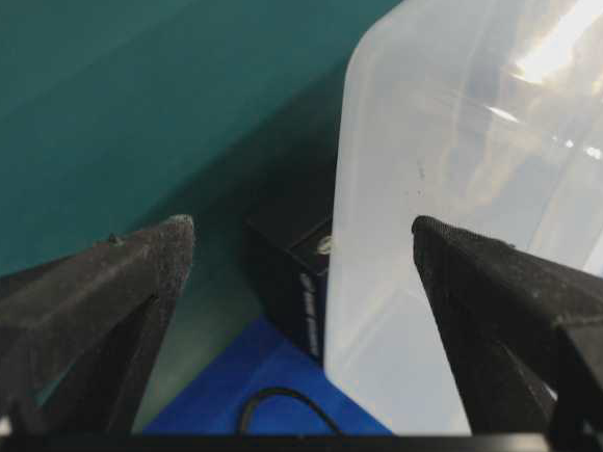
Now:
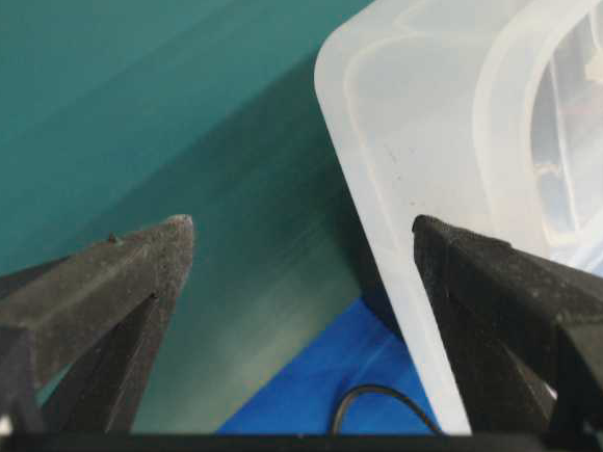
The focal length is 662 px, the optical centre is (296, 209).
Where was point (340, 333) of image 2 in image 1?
[248, 345]
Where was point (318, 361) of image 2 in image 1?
[229, 370]
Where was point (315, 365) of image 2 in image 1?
[226, 374]
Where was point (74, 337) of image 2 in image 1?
on the gripper
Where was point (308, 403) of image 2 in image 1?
[220, 408]
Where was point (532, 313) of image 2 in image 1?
on the gripper
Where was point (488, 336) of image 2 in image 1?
on the gripper
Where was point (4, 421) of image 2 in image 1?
on the gripper
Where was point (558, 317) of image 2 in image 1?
on the gripper
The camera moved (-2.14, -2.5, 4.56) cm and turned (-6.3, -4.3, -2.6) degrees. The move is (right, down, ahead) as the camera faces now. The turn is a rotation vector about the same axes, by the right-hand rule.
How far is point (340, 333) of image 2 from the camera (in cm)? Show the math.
Match in image 1: (248, 345)
Lens distortion: small
With the camera's turn undone = (248, 345) rotated by (6.3, 4.3, 2.6) degrees = (294, 269)
Disparity in y = 269 - 333 = -64 px
Pixels from centre = 269 - 209 = 60 px
Depth = (focal length * move down - pixels from centre * move ahead) / disparity = (662 * (-2.5) - 60 * 4.56) / (-64) = (-1655 - 273.6) / (-64) = -1928.6 / (-64) = 30.1 cm
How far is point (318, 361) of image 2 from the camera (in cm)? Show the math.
Match in image 1: (229, 370)
Lens distortion: small
With the camera's turn undone = (229, 370) rotated by (6.3, 4.3, 2.6) degrees = (274, 292)
Disparity in y = 292 - 361 = -69 px
Pixels from centre = 292 - 209 = 83 px
Depth = (focal length * move down - pixels from centre * move ahead) / disparity = (662 * (-2.5) - 83 * 4.56) / (-69) = (-1655 - 378.48) / (-69) = -2033.48 / (-69) = 29.5 cm
